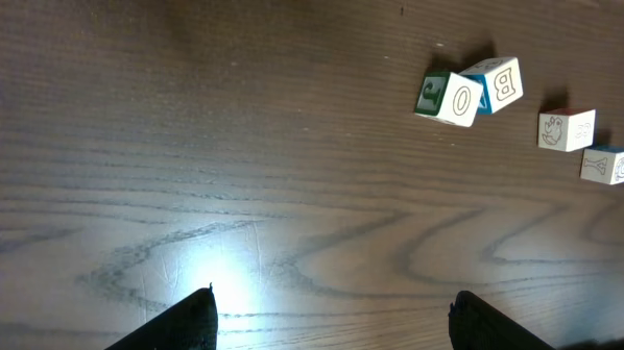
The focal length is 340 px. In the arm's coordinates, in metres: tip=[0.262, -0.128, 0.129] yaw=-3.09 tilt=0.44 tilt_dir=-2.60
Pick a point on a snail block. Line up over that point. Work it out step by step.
Snail block: at (608, 161)
Spot straight below the gripper: (249, 189)
Error right in the image ≈ 0.320 m
Error up in the image ≈ 0.006 m
Image right, in the arm's axes = (cos(yaw), sin(yaw)) = (cos(-3.09), sin(-3.09)) = (-0.999, -0.052)
Image up, in the arm's axes = (-sin(yaw), cos(yaw)) = (0.052, -0.999)
Move = error right × image right + error up × image up = 0.320 × (-0.999, -0.052) + 0.006 × (0.052, -0.999) = (-0.319, -0.023) m
Target = tip + move = (0.262, -0.128) + (-0.319, -0.023) = (-0.057, -0.151) m
Length of the move = √((-0.319)² + (-0.023)²) = 0.320 m
Lined up before the move (within 0.02 m)? 0.320 ≥ 0.02, so no
